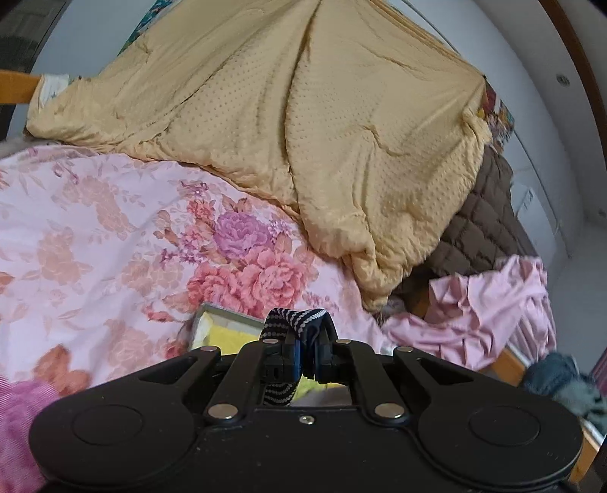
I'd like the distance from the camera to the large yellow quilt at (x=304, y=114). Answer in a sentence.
It's 30.2 in away.
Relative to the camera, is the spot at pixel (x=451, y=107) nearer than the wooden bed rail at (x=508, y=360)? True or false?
false
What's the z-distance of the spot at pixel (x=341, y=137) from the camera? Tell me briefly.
Somewhere near 34.0 in.
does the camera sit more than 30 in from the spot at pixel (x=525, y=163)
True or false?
true
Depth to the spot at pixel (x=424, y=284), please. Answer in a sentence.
That's 31.1 in.
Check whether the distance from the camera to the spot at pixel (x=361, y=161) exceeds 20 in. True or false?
true
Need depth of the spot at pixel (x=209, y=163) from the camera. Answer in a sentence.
The depth is 22.8 in.
